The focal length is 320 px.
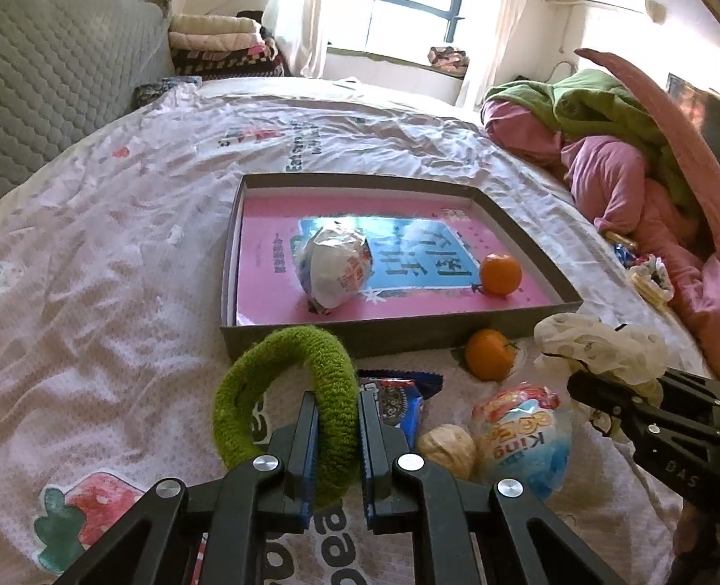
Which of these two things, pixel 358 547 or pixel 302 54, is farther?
pixel 302 54

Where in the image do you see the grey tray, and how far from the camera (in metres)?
(399, 334), 0.202 metres

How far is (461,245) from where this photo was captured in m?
0.33

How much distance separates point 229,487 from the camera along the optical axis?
63 millimetres

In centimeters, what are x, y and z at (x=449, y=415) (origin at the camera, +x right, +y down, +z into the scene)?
(5.5, 7.4, 18.0)

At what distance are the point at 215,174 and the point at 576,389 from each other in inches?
17.19

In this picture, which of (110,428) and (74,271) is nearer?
(110,428)

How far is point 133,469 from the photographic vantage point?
0.383 feet

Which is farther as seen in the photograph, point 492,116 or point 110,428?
point 492,116

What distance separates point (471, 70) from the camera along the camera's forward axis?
228.0cm

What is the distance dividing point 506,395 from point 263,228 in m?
0.25

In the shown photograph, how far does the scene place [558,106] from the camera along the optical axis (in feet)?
2.25

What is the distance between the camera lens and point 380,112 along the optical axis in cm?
75.3

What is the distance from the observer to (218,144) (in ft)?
1.46

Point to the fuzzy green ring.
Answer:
[290, 386]

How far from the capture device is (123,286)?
0.673 ft

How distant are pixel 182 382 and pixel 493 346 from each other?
20.2 centimetres

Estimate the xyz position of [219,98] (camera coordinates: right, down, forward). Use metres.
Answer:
(-0.376, -0.551, 0.711)

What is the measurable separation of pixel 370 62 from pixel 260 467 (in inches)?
116.97
